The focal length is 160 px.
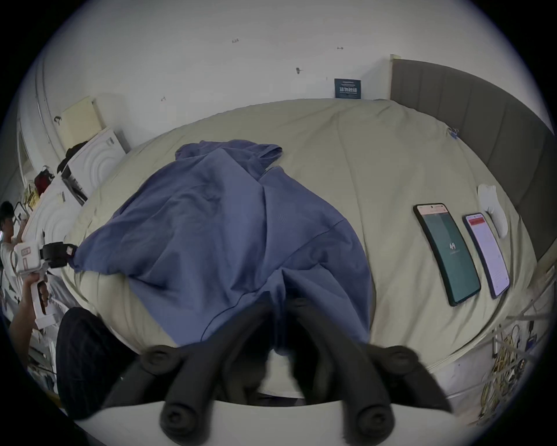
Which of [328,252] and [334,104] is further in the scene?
[334,104]

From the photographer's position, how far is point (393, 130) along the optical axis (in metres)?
0.354

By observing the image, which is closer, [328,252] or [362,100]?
[328,252]

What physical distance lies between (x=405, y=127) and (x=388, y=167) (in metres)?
0.287

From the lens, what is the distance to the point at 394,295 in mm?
139

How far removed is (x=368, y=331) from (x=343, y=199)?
17.9cm

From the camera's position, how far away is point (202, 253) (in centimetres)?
18.8

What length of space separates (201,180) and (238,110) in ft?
2.523

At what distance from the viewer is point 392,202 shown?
214 mm

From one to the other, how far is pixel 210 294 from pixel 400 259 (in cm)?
22.6

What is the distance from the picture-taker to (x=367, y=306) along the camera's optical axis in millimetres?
135

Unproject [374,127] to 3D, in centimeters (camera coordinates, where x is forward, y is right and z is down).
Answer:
(37.5, 28.0, -27.8)

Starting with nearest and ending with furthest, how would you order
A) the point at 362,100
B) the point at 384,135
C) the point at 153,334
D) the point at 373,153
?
1. the point at 153,334
2. the point at 373,153
3. the point at 384,135
4. the point at 362,100

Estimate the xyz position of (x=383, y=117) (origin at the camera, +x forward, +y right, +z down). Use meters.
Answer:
(0.428, 0.373, -0.376)

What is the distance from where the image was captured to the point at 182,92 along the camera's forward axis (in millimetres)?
782

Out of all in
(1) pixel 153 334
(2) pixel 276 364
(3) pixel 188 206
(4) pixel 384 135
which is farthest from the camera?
(4) pixel 384 135

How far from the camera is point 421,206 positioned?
0.195 meters

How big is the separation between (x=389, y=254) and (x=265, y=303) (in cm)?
16.4

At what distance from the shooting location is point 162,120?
924mm

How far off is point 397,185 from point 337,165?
11.7cm

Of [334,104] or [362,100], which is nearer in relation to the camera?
[334,104]

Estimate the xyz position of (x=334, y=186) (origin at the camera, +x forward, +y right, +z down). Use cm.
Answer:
(25.2, 8.9, -5.9)

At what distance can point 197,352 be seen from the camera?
1.85 inches
